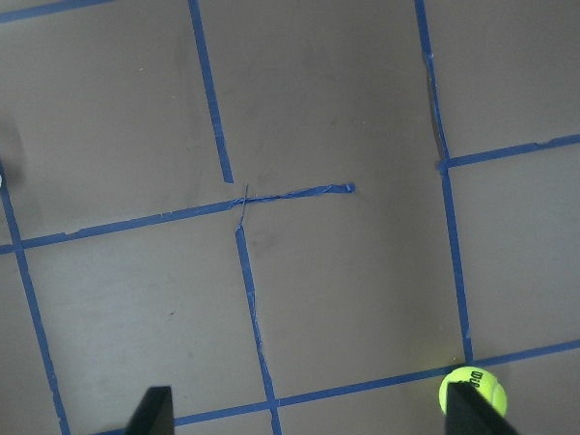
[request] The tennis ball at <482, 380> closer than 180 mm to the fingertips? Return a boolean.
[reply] False
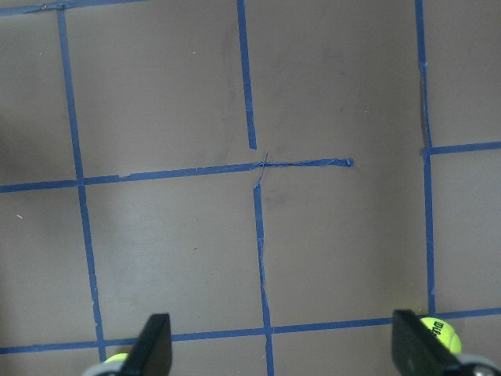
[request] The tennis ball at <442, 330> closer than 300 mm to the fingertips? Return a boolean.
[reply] False
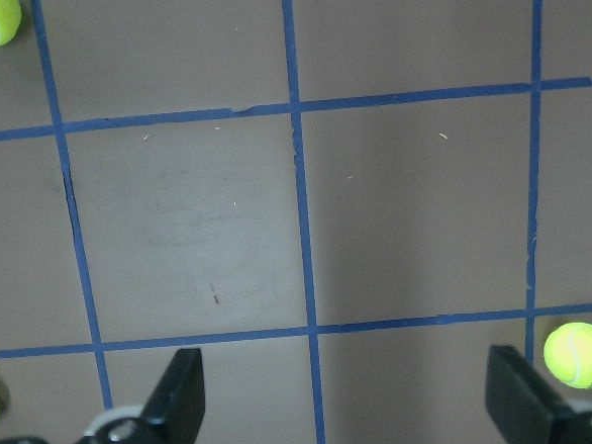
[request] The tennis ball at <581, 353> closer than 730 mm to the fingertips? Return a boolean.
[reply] True
